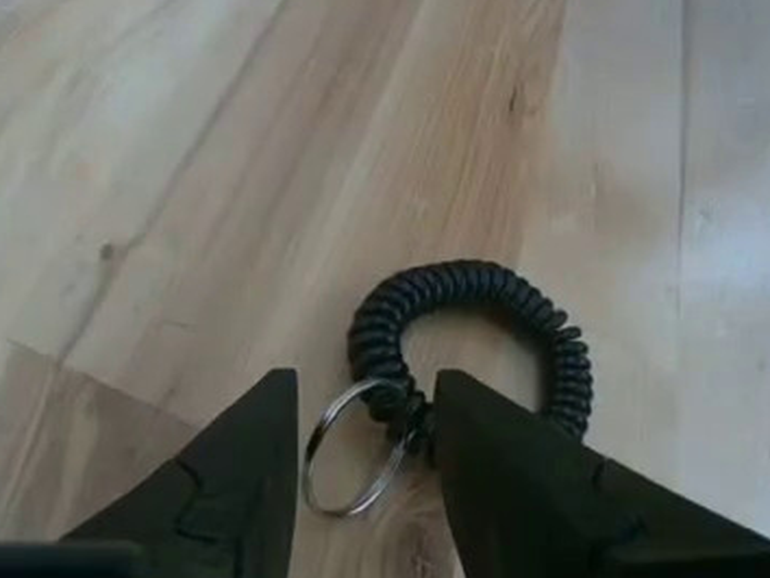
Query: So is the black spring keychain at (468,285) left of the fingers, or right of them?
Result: right
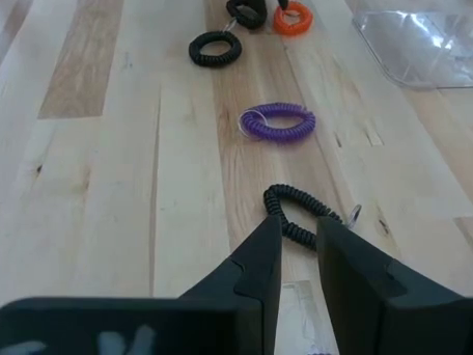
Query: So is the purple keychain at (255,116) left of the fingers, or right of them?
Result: left
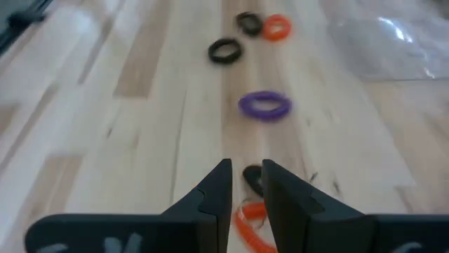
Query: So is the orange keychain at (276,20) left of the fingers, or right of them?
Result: right
